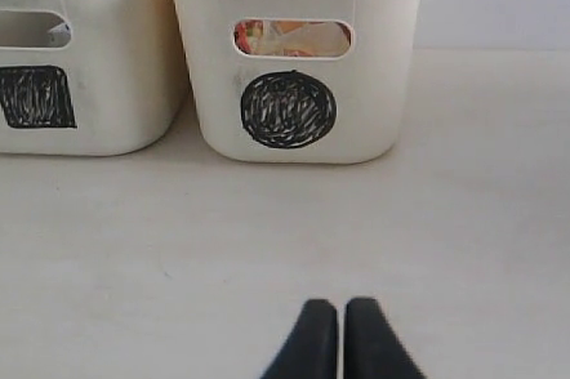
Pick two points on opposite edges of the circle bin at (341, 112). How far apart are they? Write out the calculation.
Real span ≈ 16.0 cm
Opposite edges: (182, 30), (414, 30)
Span in the image = 414 − 182 = 232 px
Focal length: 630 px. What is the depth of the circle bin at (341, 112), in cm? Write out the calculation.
Distance from the camera = focal length × real span ÷ span in the image = 630 × 16.0 ÷ 232 = 43.4 cm
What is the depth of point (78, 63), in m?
0.44
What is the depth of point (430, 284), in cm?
38.5
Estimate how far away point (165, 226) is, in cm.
42.8
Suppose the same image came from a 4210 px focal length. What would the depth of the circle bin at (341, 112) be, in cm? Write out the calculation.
Distance from the camera = focal length × real span ÷ span in the image = 4210 × 16.0 ÷ 232 = 290.3 cm
